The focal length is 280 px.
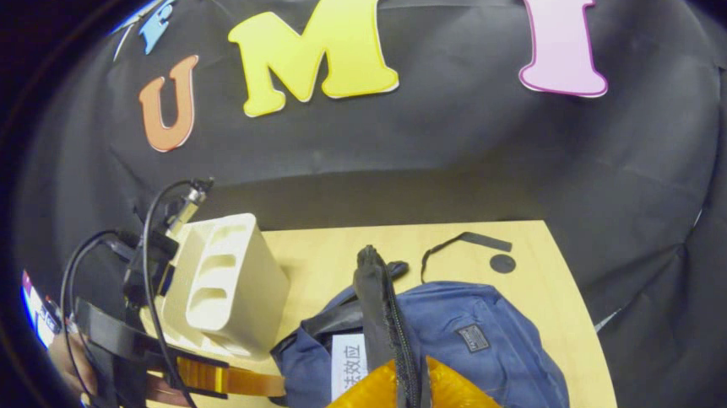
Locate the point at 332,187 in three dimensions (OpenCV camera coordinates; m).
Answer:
(-0.073, -0.046, 0.653)

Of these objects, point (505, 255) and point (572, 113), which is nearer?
point (572, 113)

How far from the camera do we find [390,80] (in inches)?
19.21

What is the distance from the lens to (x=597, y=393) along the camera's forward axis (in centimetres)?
20.4

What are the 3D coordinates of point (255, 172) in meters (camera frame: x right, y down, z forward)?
(-0.278, -0.104, 0.681)

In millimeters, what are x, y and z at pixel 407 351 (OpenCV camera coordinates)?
(21, 84, 121)

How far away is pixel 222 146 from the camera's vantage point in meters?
0.67

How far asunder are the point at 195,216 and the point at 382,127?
0.71m

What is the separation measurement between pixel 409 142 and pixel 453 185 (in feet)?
0.47

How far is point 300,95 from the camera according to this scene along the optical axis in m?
0.55

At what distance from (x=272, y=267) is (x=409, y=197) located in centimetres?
34.2

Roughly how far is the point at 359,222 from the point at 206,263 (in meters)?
0.39

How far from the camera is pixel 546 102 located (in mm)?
410

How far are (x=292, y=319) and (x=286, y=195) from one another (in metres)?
0.35

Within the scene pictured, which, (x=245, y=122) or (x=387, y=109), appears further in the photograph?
(x=245, y=122)

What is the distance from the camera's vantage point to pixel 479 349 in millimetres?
317

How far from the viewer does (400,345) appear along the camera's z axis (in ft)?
0.42

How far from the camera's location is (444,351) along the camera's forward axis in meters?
0.33

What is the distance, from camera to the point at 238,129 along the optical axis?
633 mm

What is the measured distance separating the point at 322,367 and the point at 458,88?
1.921ft
